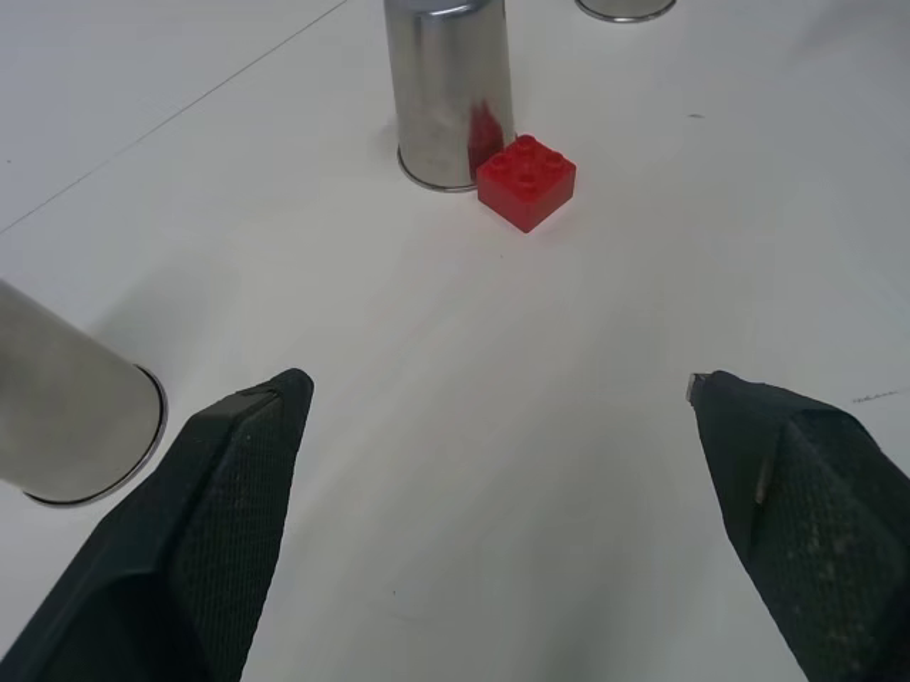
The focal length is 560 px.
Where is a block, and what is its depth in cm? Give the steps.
Position in the image: (526, 181)
Edges: (492, 157), (559, 206)
Size in the image = sqrt((559 - 492)^2 + (206 - 157)^2) = 83 px
True size ≈ 3.7 cm
Distance from the camera = focal length * true size / size in the image = 560 * 3.7 / 83 = 25.0 cm
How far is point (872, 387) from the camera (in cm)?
19.6
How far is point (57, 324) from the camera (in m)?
0.178
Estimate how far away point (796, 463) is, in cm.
7.0
